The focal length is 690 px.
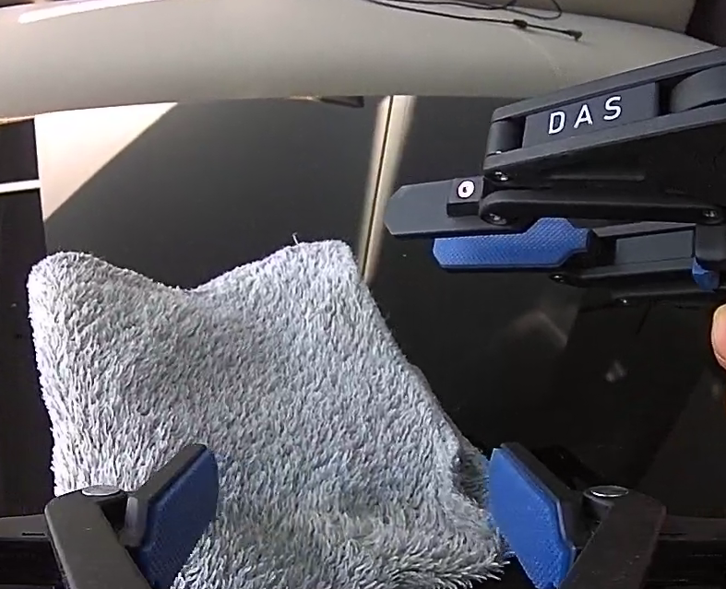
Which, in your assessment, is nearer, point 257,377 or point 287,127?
point 257,377

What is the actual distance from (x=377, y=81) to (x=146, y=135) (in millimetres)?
506

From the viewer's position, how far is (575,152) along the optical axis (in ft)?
0.52

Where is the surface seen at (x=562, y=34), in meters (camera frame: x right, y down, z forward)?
(0.352, -0.459, 1.122)

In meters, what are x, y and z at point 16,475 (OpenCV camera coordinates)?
(-0.109, 0.057, 0.192)

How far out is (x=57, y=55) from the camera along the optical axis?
752 mm

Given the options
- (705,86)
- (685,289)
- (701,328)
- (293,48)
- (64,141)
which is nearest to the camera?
(705,86)

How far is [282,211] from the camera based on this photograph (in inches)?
14.17

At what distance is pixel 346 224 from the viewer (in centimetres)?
35.5

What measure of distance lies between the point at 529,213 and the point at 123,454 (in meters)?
0.13

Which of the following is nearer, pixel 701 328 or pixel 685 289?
pixel 685 289

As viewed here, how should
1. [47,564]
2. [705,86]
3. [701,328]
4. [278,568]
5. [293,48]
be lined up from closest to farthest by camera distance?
[47,564]
[705,86]
[278,568]
[701,328]
[293,48]

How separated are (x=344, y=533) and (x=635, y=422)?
5.31 inches

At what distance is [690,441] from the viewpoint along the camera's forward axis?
0.24 m

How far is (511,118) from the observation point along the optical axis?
17.3 centimetres

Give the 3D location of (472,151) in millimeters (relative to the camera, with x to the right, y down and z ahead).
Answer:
(76, -99, 466)

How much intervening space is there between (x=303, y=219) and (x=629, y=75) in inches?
9.05

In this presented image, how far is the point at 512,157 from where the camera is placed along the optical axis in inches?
6.77

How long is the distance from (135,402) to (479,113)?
1.385ft

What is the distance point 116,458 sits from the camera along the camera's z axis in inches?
6.91

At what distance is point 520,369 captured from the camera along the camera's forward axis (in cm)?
27.2

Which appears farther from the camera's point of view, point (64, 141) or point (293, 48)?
point (293, 48)

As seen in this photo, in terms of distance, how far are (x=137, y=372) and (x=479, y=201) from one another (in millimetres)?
113
